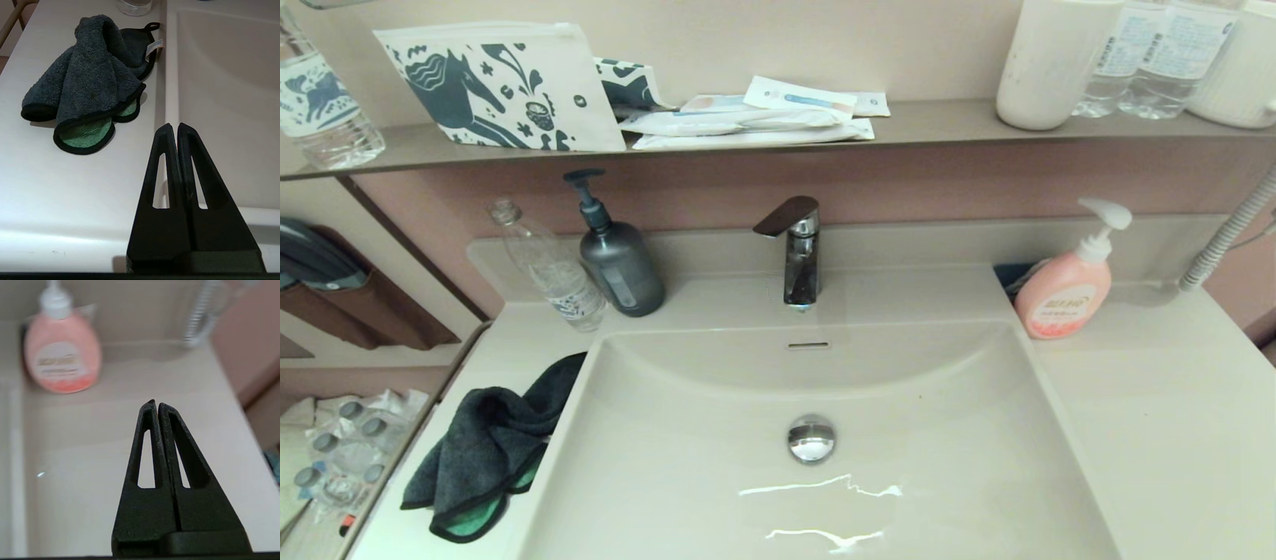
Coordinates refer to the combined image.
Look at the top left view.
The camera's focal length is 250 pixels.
Q: Depth-wise, which is further back, the sink basin at (253, 116) or the towel at (90, 83)?
A: The sink basin
Q: depth check: the spot at pixel (8, 252) beyond the spot at pixel (91, 164)?
A: No
Q: Distance of the spot at pixel (9, 121) from the lens (metres)?
A: About 0.34 meters
Q: Distance between the sink basin at (253, 116) and the spot at pixel (91, 164) please
In metres, please.
A: About 0.29 meters
Q: Camera-to-counter at (20, 195) range (metres)?
A: About 0.28 meters
Q: How much is the distance from the towel at (90, 83) to the counter at (20, 195) (metres)?
A: About 0.15 meters
Q: Depth estimate for the spot at pixel (46, 15), please. In metres, please.
A: About 0.48 meters
Q: In the actual world, the spot at pixel (147, 130) is how far from the spot at pixel (53, 90) (metres)?
A: About 0.13 meters
